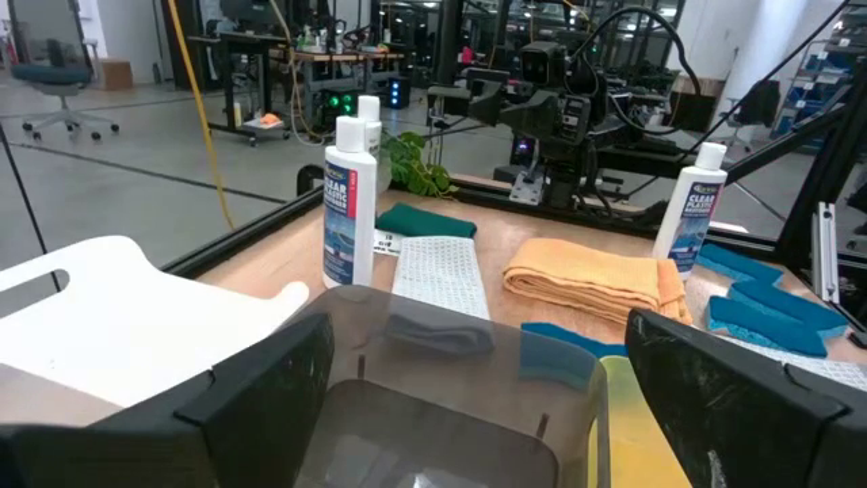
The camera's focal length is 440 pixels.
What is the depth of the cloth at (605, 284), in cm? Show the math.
Real span: about 19.2 cm
Edges: (508, 266), (684, 299)
Span in pixels = sqrt((684 - 508)^2 + (299 - 266)^2) = 179 px
Depth = focal length * real span / span in pixels = 440 * 19.2 / 179 = 47.2 cm
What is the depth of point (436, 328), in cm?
31.3
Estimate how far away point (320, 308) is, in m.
0.309
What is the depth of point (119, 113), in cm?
467.9
